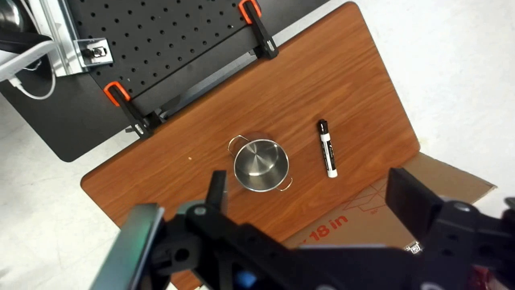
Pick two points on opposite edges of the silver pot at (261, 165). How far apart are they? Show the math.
Real size ≈ 10.0 cm
Opposite edges: (254, 139), (266, 191)
Size in pixels = √((266 - 254)² + (191 - 139)²) = 53 px
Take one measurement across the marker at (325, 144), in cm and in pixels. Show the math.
Real size ≈ 12.4 cm
Opposite edges: (321, 119), (332, 177)
Size in pixels = √((332 - 321)² + (177 - 119)²) = 59 px
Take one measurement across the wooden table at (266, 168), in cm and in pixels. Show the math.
Real size ≈ 33.8 cm
Opposite edges: (214, 89), (304, 227)
Size in pixels = √((304 - 214)² + (227 - 89)²) = 165 px
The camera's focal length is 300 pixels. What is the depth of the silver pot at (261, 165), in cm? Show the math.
Depth = focal length × real size / size in pixels = 300 × 10.0 / 53 = 56.6 cm
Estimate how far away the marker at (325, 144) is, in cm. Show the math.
Depth = focal length × real size / size in pixels = 300 × 12.4 / 59 = 63.1 cm
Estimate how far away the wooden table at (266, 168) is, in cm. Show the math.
Depth = focal length × real size / size in pixels = 300 × 33.8 / 165 = 61.5 cm
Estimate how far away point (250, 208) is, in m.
0.597
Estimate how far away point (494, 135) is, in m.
1.459
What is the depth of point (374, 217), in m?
0.566
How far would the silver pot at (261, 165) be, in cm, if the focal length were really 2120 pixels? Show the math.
Depth = focal length × real size / size in pixels = 2120 × 10.0 / 53 = 400.0 cm
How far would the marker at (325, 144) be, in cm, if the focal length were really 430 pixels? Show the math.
Depth = focal length × real size / size in pixels = 430 × 12.4 / 59 = 90.4 cm
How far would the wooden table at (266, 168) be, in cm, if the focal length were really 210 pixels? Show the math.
Depth = focal length × real size / size in pixels = 210 × 33.8 / 165 = 43.0 cm
